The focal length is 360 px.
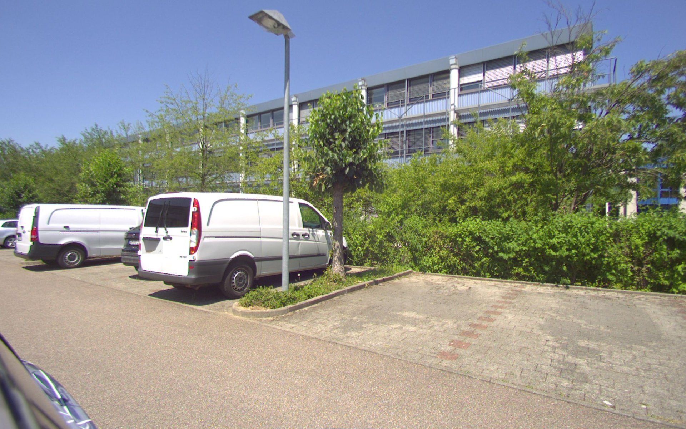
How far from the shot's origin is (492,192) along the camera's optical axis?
864cm

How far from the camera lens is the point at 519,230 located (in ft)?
25.4

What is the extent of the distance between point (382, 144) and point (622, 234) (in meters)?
5.01

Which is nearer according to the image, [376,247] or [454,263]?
[454,263]

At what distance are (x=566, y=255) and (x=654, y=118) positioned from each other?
5047 mm

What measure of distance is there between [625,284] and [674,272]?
2.39ft

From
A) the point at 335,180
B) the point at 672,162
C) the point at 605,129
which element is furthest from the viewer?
the point at 672,162

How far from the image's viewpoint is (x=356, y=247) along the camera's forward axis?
1019 cm

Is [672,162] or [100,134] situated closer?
[672,162]

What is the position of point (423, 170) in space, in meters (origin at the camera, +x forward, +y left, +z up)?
(11.57, -2.79, 1.35)

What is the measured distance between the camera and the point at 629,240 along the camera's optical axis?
22.5 feet

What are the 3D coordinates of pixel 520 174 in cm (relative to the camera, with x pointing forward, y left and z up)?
(858, -440, 90)

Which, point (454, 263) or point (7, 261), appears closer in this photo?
point (454, 263)

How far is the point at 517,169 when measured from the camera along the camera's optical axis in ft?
30.2

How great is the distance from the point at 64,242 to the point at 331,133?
881 centimetres

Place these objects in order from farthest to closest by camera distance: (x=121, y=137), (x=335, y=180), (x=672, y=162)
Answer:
(x=121, y=137) → (x=672, y=162) → (x=335, y=180)

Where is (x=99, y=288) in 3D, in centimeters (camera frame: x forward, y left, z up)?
(746, 499, -153)

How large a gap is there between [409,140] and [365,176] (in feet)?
50.4

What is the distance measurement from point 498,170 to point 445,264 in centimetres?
257

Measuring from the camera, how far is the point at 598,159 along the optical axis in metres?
9.80

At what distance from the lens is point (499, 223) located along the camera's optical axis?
26.9ft

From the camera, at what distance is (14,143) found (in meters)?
30.9

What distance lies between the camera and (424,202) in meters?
10.8
